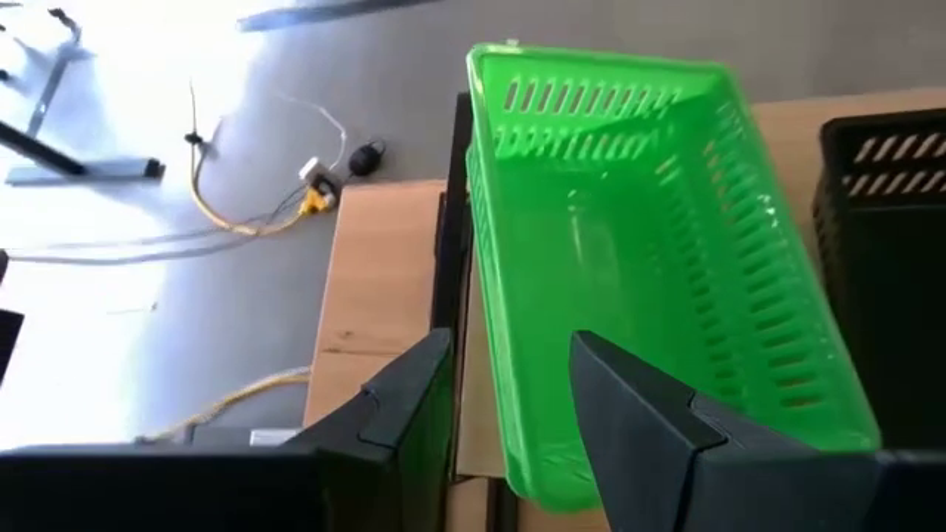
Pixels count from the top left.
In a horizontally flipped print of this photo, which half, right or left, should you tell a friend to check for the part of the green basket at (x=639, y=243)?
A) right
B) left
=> B
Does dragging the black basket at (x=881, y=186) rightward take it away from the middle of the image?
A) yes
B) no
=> A
